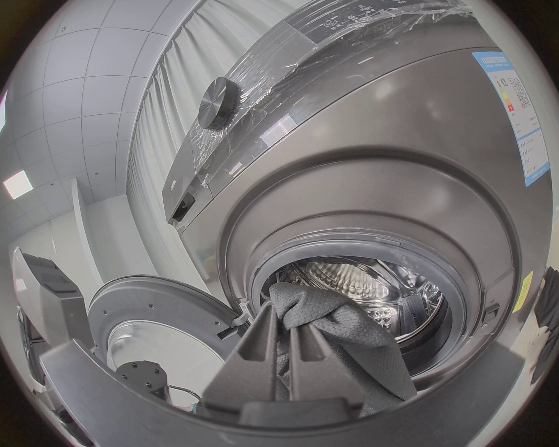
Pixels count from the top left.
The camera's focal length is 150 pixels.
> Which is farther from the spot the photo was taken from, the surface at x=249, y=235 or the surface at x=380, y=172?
surface at x=249, y=235
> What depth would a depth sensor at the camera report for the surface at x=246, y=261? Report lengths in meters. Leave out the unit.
0.23
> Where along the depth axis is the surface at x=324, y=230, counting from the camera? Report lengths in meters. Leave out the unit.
0.14
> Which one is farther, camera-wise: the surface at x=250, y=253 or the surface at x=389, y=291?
surface at x=389, y=291
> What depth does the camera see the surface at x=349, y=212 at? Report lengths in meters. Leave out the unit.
0.13
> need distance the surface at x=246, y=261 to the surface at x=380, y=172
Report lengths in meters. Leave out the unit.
0.21
